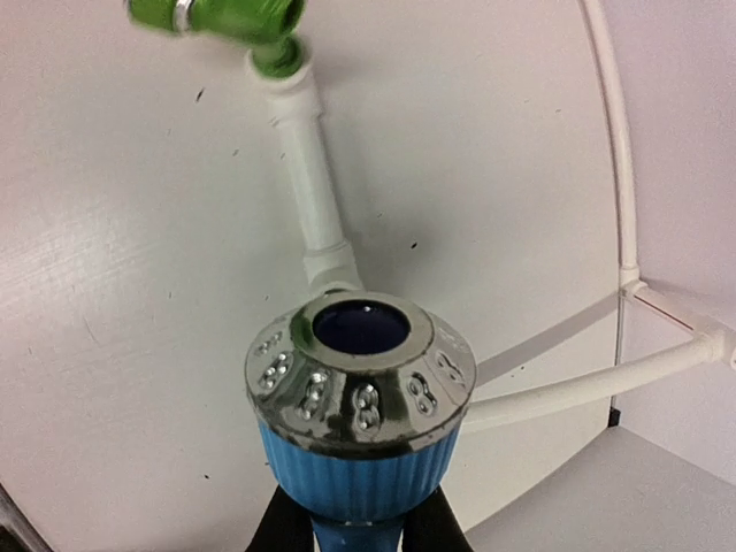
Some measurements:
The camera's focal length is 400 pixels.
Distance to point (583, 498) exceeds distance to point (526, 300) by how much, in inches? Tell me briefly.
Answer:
2.3 inches.
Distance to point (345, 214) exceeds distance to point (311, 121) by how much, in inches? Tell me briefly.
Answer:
1.9 inches.
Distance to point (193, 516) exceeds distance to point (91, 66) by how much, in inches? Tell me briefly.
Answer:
3.2 inches.
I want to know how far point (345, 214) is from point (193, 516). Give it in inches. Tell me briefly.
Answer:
The distance is about 11.1 inches.
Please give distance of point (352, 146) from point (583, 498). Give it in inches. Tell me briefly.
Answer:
21.2 inches or so.
